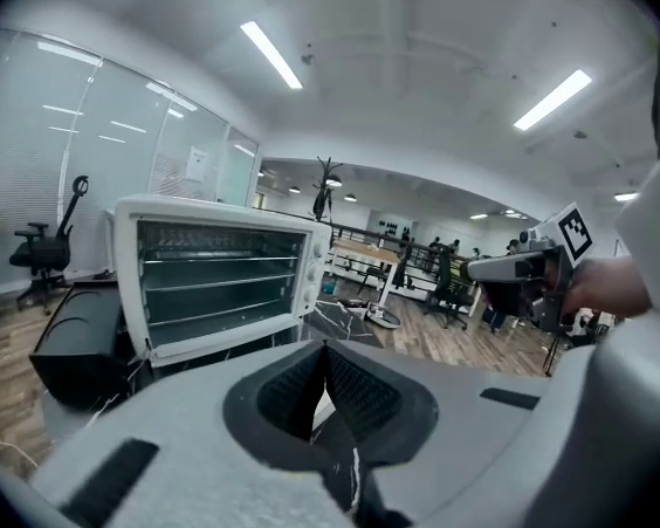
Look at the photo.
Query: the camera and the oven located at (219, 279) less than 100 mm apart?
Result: no
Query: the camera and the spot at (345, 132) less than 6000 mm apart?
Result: yes
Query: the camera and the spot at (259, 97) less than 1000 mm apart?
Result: no
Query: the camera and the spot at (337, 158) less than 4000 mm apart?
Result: yes
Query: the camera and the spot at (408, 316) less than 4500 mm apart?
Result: yes
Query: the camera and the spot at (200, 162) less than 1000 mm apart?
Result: no
